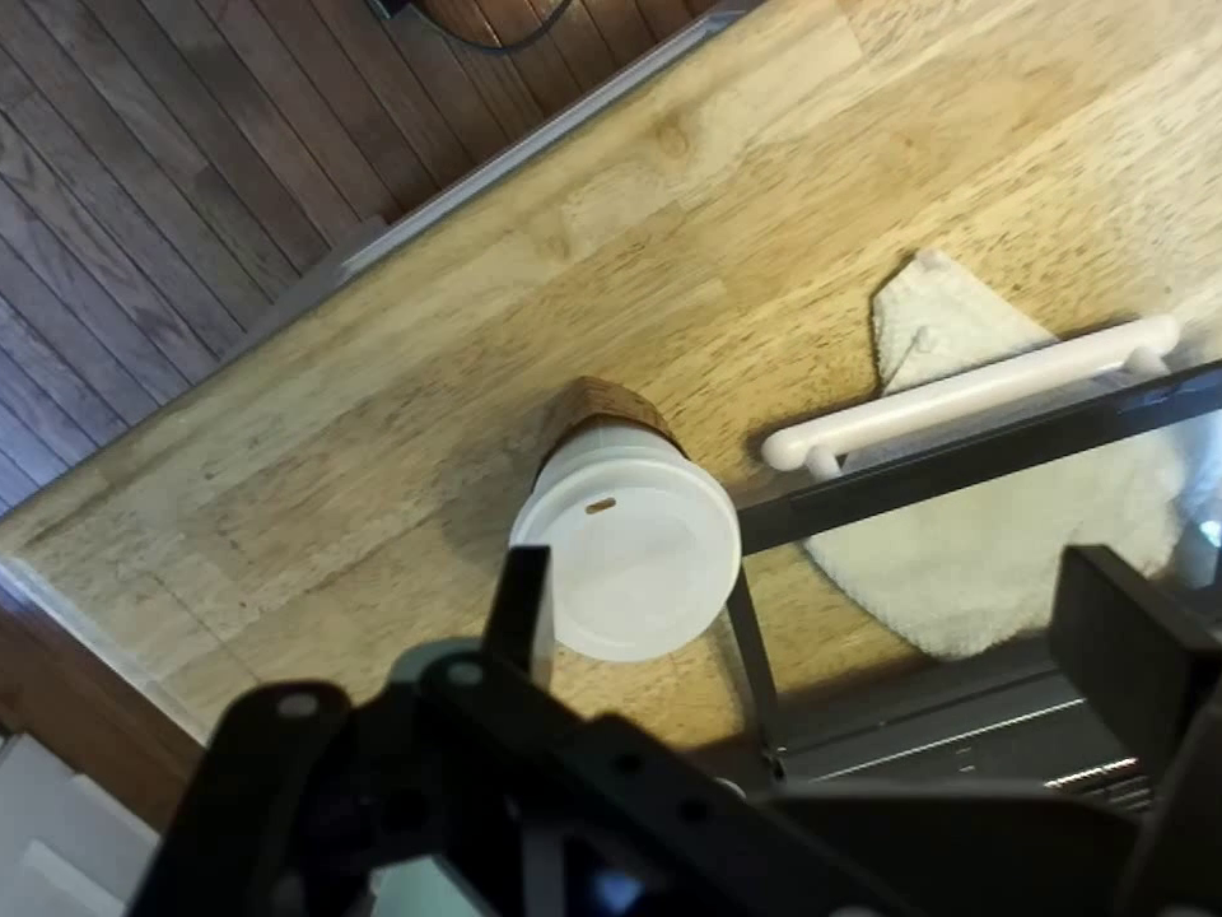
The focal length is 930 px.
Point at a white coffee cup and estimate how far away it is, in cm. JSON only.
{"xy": [633, 517], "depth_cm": 33.7}
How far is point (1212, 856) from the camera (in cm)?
7.6
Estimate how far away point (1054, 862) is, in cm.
8.6
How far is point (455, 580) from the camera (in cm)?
47.7
